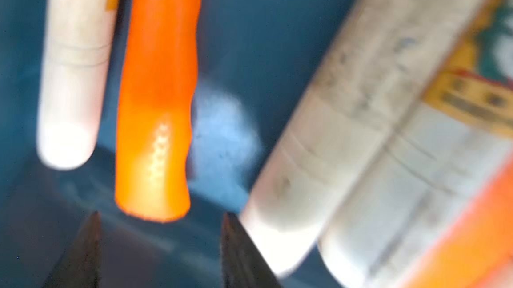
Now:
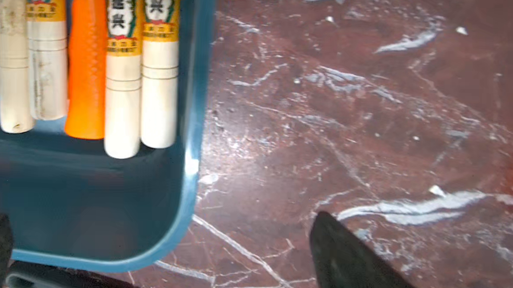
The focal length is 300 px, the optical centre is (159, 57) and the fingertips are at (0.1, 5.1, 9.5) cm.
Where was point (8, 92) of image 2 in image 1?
[290, 214]
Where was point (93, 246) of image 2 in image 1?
out of view
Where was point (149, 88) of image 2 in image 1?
out of view
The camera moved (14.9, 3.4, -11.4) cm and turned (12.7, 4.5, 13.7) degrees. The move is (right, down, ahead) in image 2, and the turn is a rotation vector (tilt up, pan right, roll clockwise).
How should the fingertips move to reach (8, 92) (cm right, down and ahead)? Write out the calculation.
Match in image 1: (290, 214)
Lens distortion: small
Corrected for the turn = (290, 214) rotated by (-12.7, -4.5, -13.7) degrees = (324, 263)
Disparity in x = 324 - 8 = 316 px
Pixels from centre = 324 - 159 = 165 px
Depth = (focal length * move right - pixels from centre * move ahead) / disparity = (300 * 14.9 - 165 * (-11.4)) / 316 = (4470 - (-1881)) / 316 = 6351 / 316 = 20.1 cm
Right of the camera ~ -10.2 cm
Down from the camera ~ 2.2 cm
Offset = (right, down, depth) - fingertips = (-10.2, 2.2, 20.1) - (0.1, 5.1, 9.5) = (-10.3, -2.9, 10.6) cm
Between the fingers? no
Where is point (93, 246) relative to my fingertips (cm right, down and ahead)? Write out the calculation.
Match in image 1: out of view, so can't triangulate
Estimated depth ~ 16.9 cm
Right of the camera ~ -3.7 cm
Down from the camera ~ 10.0 cm
Offset = (right, down, depth) - fingertips = (-3.7, 10.0, 16.9) - (0.1, 5.1, 9.5) = (-3.8, 4.9, 7.4) cm
Between the fingers? no
